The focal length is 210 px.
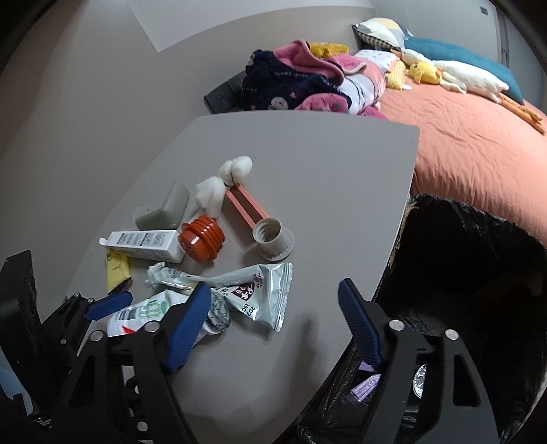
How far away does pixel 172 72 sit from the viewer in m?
0.346

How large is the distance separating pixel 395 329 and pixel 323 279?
8.9 cm

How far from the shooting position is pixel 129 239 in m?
0.215

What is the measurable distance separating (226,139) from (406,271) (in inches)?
16.13

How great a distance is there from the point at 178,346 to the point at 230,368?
0.311 feet

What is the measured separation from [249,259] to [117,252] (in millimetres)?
205

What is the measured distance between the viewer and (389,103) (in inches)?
26.96

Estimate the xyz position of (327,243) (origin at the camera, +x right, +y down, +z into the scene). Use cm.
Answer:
(4.4, 1.1, 17.0)

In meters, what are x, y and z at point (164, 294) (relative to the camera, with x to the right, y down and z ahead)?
(-0.094, 0.056, 0.157)

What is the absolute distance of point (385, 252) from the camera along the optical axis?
148mm

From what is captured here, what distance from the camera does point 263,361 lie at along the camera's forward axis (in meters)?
0.135

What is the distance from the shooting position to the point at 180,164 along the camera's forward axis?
0.339 meters

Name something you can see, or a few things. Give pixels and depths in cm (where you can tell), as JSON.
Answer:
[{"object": "black bag", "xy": [462, 273]}, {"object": "grey table", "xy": [325, 171], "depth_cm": 21.2}, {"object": "crumpled pale green snack wrapper", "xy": [253, 290], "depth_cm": 15.2}]

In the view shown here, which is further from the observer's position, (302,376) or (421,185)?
(421,185)

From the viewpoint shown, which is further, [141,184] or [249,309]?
[141,184]

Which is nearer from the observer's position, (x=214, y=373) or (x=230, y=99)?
(x=214, y=373)

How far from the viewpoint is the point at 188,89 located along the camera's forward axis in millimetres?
404

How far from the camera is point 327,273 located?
0.156 metres
